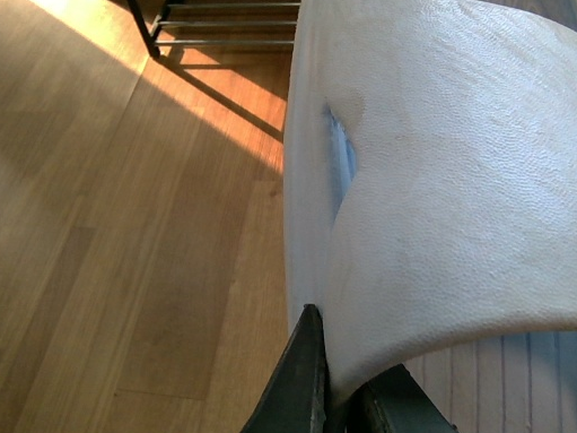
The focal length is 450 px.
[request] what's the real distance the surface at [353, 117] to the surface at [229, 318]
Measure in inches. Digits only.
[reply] 20.0
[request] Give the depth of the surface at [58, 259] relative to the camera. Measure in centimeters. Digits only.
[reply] 63.1
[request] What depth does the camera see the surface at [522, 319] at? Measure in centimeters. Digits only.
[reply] 5.9
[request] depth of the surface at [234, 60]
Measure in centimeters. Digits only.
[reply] 79.5
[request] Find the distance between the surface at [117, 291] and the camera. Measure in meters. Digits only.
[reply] 0.602
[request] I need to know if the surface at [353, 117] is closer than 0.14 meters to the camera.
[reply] yes
